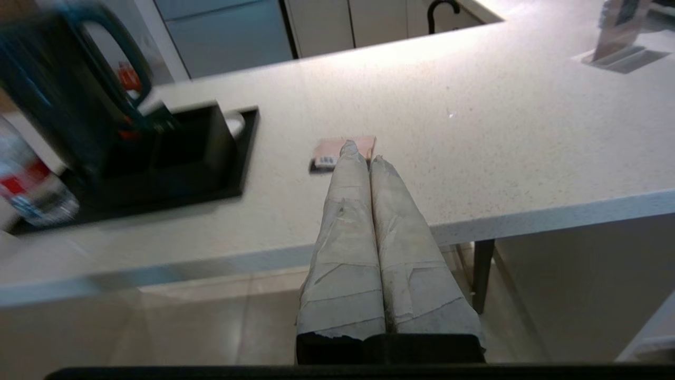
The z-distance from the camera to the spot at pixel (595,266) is 69 cm.
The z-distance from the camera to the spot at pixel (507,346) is 107 cm.
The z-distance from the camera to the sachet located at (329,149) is 53 cm.
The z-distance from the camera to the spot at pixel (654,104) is 47 cm.
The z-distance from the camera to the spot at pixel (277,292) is 138 cm.
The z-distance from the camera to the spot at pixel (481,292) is 107 cm.
